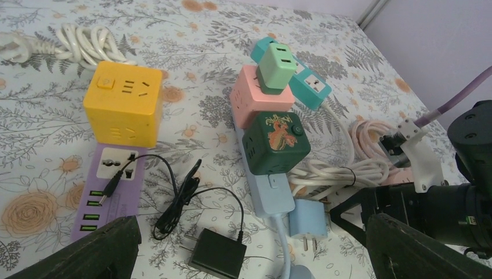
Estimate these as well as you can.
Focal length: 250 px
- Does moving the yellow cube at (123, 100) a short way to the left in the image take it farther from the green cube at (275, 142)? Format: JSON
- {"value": "yes"}
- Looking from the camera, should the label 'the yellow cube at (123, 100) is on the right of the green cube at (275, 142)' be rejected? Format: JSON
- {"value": "yes"}
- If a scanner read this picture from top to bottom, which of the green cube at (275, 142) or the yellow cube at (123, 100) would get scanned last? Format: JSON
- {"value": "the green cube"}
